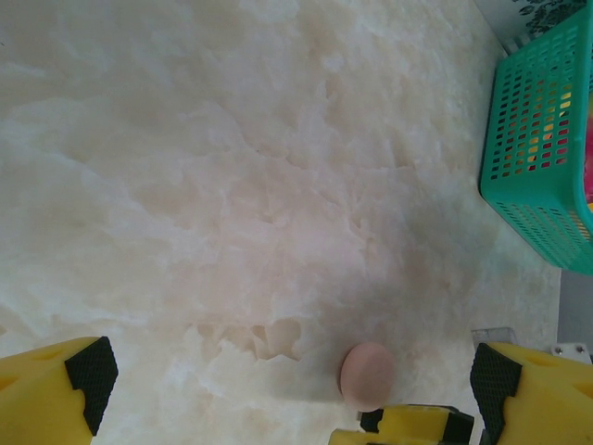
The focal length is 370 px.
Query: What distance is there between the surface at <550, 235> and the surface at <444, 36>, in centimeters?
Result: 27.1 cm
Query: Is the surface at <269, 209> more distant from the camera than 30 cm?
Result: no
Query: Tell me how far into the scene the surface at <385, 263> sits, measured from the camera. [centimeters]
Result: 30.9 cm
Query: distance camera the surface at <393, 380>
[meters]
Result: 0.308 m
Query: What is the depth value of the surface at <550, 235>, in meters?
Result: 0.444 m
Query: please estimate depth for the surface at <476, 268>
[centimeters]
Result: 41.7 cm
